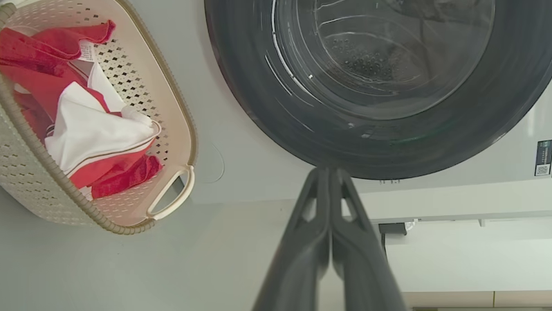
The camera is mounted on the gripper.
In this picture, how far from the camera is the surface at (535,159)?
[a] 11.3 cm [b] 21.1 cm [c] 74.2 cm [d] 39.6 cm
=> [d] 39.6 cm
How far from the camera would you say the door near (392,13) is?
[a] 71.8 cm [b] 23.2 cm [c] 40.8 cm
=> [c] 40.8 cm
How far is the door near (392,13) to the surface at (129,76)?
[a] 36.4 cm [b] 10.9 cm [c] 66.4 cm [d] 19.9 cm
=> [a] 36.4 cm
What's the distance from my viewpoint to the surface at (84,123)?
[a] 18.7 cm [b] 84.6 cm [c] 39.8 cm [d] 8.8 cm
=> [c] 39.8 cm
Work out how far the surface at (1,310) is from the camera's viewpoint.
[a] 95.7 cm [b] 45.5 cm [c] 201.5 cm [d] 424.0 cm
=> [b] 45.5 cm
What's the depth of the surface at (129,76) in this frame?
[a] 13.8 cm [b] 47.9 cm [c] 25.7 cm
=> [b] 47.9 cm
